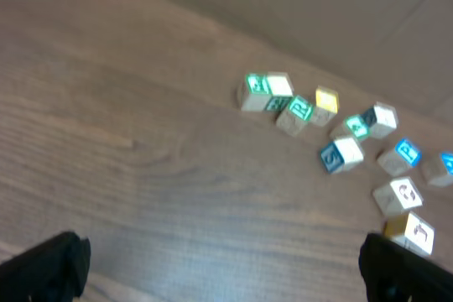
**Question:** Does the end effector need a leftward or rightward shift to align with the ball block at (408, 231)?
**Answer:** Right, I think.

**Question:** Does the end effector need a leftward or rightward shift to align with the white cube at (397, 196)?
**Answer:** Right, I think.

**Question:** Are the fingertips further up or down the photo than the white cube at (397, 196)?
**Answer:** The fingertips are further down in the photo.

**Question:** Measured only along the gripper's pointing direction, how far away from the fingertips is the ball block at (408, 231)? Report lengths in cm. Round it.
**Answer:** Looks like 14 cm.

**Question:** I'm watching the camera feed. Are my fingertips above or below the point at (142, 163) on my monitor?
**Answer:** The fingertips appear below the point at (142, 163) in the image.

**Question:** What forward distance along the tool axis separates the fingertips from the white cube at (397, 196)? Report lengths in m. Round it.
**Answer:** The white cube at (397, 196) is 0.18 m ahead.

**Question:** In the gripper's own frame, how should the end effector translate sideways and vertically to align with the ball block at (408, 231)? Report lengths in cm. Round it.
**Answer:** It's 20 cm right and 12 cm down in the gripper's frame.

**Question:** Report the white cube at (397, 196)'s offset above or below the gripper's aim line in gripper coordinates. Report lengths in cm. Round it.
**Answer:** The gripper's vertical error to the white cube at (397, 196), expressed in its own frame, is 10 cm down.

